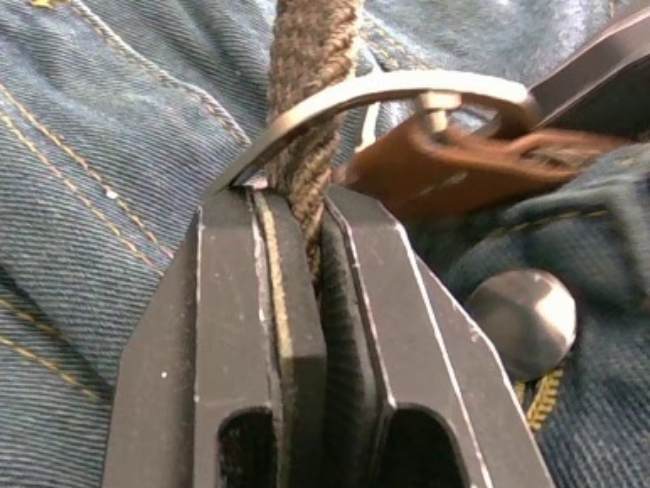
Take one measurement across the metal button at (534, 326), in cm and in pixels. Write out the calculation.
Actual size ≈ 1.5 cm
Edge pixels: (499, 273), (559, 364)
Size in the image = √((559 - 499)² + (364 - 273)²) = 109 px
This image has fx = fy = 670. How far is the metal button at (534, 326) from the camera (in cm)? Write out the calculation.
Depth = focal length × actual size / size in the image = 670 × 1.5 / 109 = 9.2 cm
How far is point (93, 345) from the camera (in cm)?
10.9
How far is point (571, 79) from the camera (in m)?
0.097
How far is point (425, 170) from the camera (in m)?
0.098
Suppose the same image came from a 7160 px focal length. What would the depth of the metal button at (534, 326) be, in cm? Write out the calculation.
Depth = focal length × actual size / size in the image = 7160 × 1.5 / 109 = 98.5 cm
